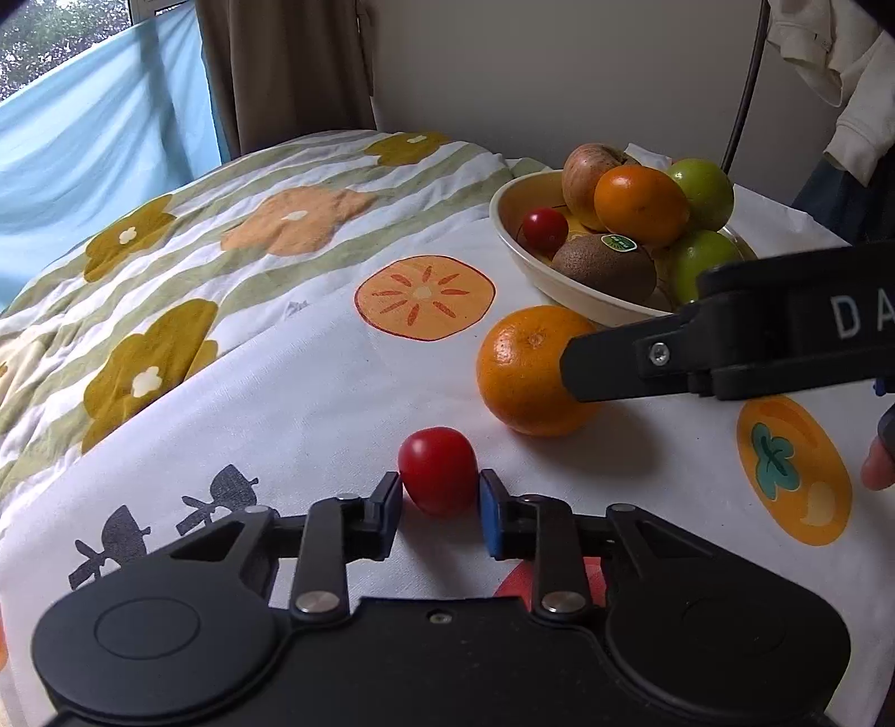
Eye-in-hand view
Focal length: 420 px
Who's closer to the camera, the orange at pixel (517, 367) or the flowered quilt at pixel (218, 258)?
The orange.
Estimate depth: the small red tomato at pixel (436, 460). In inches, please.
5.6 inches.
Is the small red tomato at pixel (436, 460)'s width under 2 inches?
Yes.
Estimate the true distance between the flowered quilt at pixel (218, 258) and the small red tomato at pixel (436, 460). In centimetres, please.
66.2 centimetres.
